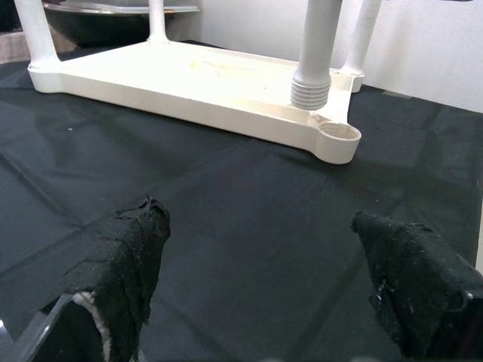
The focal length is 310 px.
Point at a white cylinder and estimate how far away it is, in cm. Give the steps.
Pixel: (311, 82)
Edges: (301, 51), (330, 55)
Size in the image = √((330 - 301)² + (55 - 51)²) = 29 px
Physical size ≈ 3.4 cm
Depth = focal length × physical size / size in the image = 310 × 3.4 / 29 = 36.3 cm
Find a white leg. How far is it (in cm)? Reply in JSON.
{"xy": [44, 56], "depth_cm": 46.5}
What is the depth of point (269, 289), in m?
0.208
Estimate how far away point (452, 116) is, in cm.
55.3
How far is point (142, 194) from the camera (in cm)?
28.7
